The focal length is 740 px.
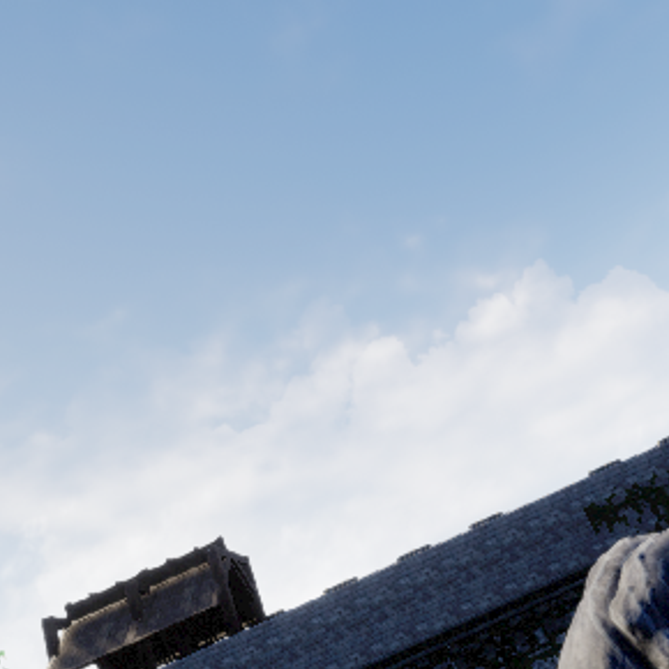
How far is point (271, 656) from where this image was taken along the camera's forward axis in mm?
23096

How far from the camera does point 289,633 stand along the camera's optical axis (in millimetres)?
23231

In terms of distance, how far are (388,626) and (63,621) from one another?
12041 mm

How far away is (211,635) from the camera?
92.4 feet

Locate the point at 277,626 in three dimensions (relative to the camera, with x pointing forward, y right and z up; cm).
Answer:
(2342, -164, -929)

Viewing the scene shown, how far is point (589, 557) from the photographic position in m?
21.5

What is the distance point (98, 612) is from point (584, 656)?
26.4 m

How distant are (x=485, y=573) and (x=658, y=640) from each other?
1939 centimetres

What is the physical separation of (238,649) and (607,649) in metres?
21.4

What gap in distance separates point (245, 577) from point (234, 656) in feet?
14.3

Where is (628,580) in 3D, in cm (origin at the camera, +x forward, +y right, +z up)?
(443, 191, -160)

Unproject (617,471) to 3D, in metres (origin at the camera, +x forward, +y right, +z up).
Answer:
(22.35, 9.15, -4.45)

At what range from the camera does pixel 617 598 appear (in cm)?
435

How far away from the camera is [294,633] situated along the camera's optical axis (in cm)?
2319

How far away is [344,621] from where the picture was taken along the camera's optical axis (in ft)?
75.1

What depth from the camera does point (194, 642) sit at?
2815cm

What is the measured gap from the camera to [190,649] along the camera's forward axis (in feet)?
91.4
